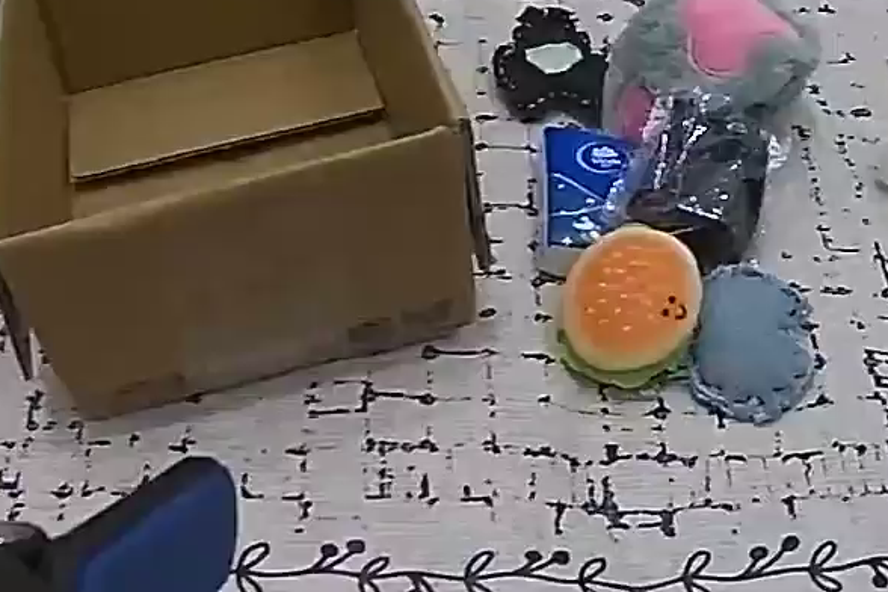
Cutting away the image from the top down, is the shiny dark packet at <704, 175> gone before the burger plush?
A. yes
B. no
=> A
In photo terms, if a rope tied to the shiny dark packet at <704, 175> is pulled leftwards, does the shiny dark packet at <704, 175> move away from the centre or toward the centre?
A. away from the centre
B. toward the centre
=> B
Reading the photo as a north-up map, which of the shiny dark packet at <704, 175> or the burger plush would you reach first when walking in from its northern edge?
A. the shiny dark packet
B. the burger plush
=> A
